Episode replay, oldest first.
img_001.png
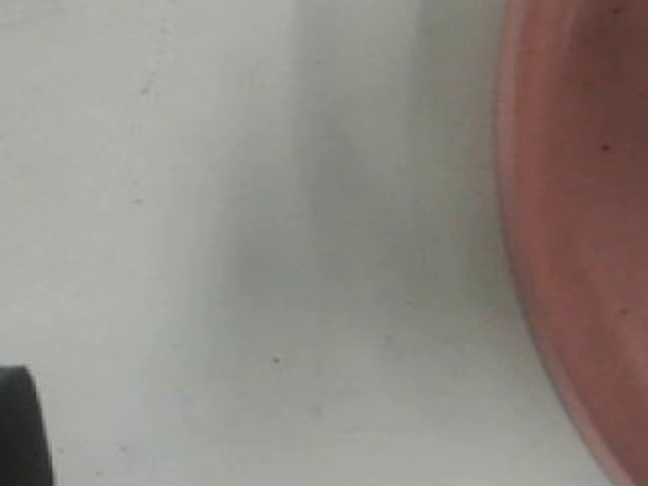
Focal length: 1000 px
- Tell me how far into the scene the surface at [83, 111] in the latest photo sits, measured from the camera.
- ~19.4 cm
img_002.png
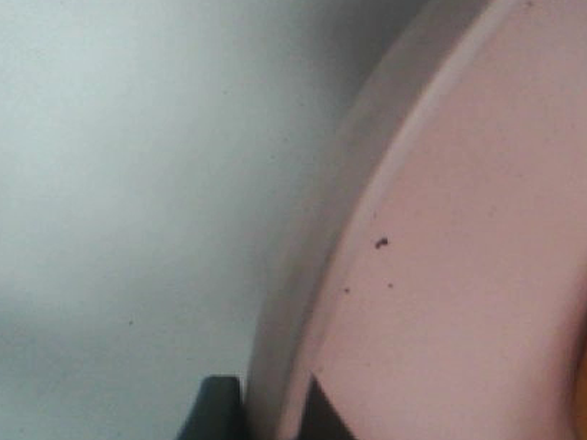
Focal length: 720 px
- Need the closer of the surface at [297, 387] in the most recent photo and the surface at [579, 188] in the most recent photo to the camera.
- the surface at [297, 387] in the most recent photo
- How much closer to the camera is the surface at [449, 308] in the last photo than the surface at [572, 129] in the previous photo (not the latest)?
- 6.8 cm
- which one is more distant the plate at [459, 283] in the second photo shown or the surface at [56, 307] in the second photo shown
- the surface at [56, 307] in the second photo shown
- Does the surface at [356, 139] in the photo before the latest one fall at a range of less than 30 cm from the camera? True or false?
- true
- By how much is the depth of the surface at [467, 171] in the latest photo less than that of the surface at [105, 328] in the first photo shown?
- 8.1 cm
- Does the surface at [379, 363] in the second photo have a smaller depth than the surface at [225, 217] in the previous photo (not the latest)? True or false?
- true
